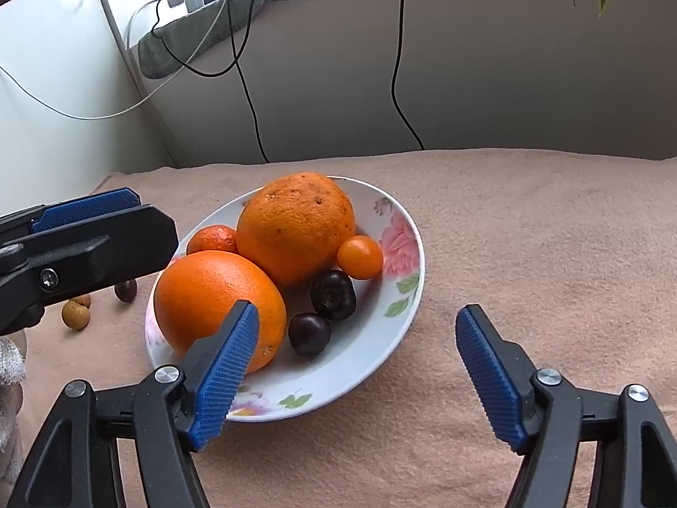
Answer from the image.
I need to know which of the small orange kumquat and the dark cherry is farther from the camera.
the dark cherry
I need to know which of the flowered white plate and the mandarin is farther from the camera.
the mandarin
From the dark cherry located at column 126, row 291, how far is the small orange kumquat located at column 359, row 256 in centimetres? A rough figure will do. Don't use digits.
twenty-one centimetres
